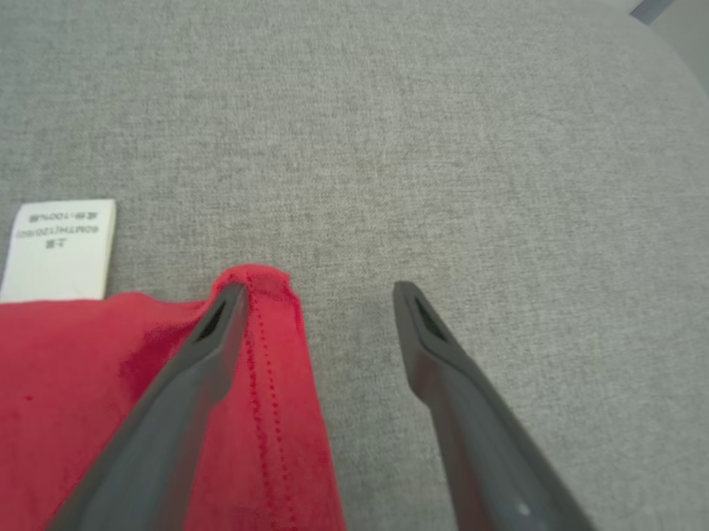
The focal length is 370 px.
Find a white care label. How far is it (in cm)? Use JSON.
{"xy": [59, 251], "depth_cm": 10.0}
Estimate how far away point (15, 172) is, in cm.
10.5
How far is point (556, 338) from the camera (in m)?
0.122
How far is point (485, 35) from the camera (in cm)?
16.1
